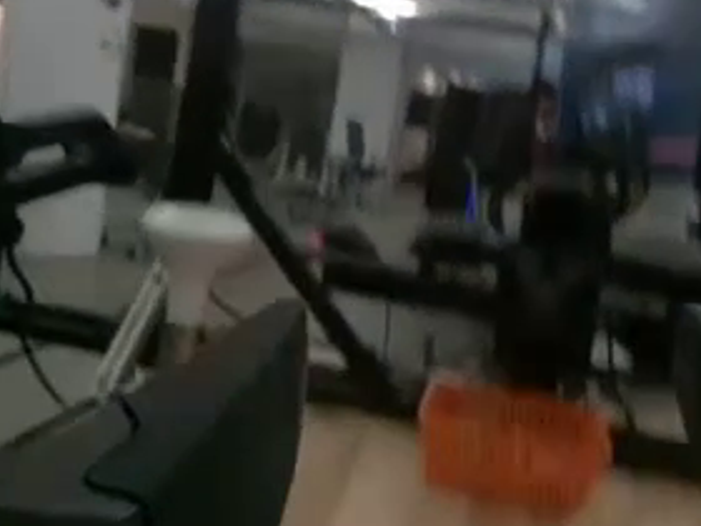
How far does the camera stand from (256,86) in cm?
495.8

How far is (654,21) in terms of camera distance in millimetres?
1180

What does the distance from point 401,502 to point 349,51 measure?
4.42 metres

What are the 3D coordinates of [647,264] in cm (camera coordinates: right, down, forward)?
(44.0, 0.2, 117.5)

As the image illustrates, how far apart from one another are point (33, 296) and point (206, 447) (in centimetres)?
92.6

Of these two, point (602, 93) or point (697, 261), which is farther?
point (602, 93)

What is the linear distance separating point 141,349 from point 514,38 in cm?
420.4

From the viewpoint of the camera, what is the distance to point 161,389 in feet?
0.27

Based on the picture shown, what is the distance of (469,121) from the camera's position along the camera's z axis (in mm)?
4404

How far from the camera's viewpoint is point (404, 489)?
2.130 ft

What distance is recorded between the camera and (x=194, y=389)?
8.0 centimetres

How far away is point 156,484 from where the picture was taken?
0.210 ft

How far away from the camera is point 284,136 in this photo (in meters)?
4.99

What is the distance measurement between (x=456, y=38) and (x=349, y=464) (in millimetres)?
4282

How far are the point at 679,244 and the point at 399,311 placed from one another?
1.767ft

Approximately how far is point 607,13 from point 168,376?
1.44m

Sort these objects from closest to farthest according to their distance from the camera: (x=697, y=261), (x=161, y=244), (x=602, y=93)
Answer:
(x=161, y=244), (x=697, y=261), (x=602, y=93)

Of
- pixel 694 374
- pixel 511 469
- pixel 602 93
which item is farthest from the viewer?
pixel 602 93

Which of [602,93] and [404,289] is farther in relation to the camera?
[602,93]

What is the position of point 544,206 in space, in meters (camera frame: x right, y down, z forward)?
(0.148, -0.043, 0.608)

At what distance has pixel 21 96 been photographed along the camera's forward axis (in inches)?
169.09

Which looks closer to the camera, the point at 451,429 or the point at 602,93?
the point at 451,429

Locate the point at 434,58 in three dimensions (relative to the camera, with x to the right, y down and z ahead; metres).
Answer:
(0.500, -1.206, 4.698)
